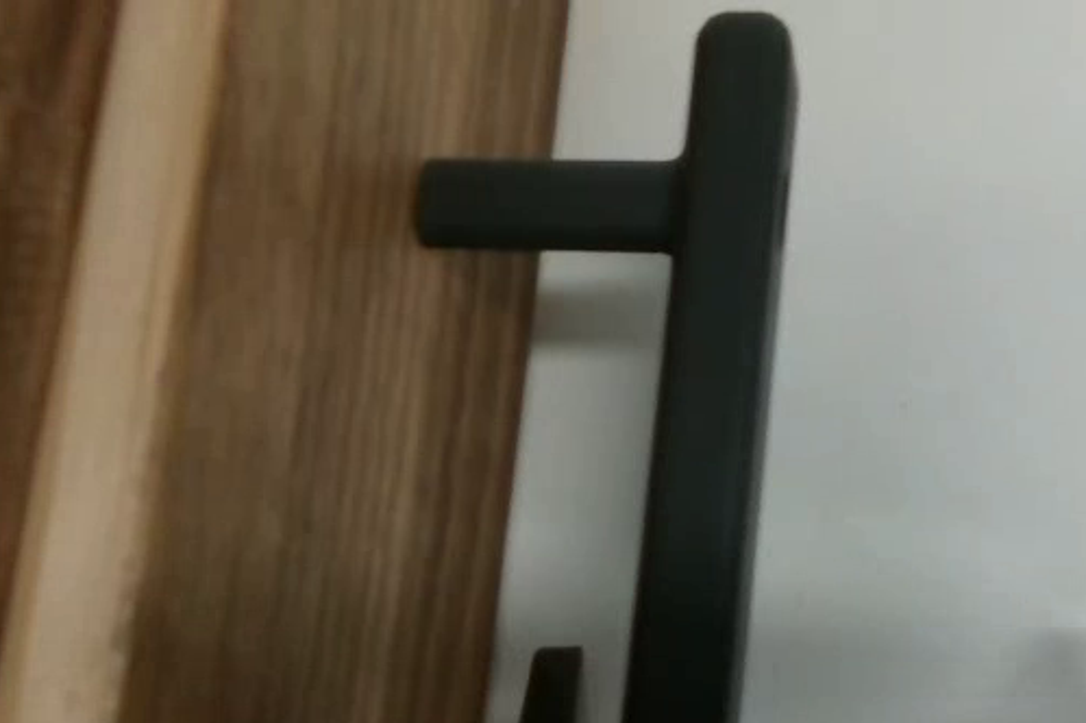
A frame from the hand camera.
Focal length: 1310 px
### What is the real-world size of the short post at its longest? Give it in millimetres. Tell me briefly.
I'd put the short post at 38 millimeters.

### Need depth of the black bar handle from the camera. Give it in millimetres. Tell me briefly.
Around 173 millimeters.

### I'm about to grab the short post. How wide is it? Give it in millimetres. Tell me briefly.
About 12 millimeters.

